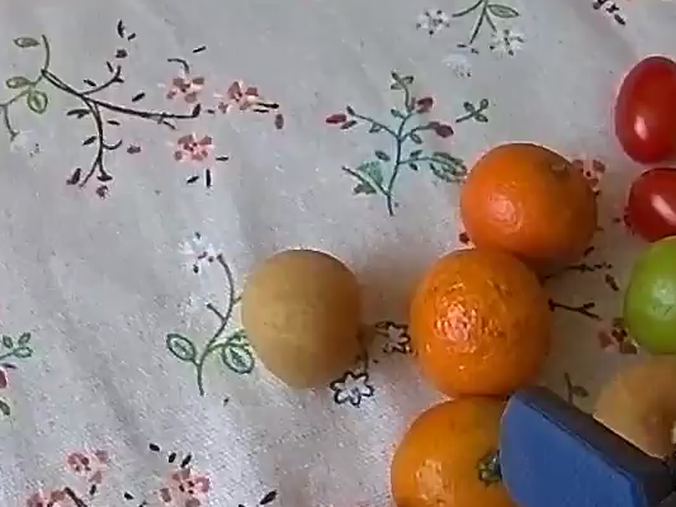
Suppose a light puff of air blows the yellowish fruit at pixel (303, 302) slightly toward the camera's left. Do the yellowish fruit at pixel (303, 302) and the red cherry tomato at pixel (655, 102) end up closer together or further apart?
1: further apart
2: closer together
1
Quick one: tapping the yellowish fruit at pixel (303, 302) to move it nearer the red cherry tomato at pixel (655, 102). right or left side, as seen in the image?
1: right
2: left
2
